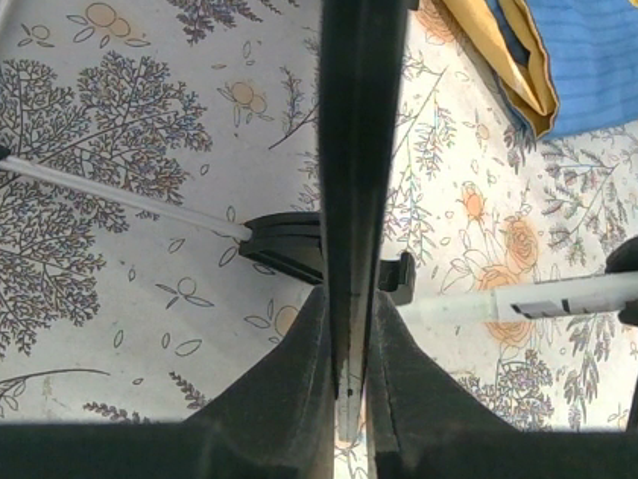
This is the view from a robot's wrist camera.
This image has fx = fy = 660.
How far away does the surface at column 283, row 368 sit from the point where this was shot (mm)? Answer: 97 millimeters.
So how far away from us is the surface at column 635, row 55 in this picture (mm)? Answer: 480 millimeters.
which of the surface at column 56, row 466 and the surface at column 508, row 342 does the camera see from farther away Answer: The surface at column 508, row 342.
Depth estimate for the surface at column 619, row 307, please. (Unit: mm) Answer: 169 millimeters.
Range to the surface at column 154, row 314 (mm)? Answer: 221 millimeters.
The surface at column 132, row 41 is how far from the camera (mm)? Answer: 246 millimeters.
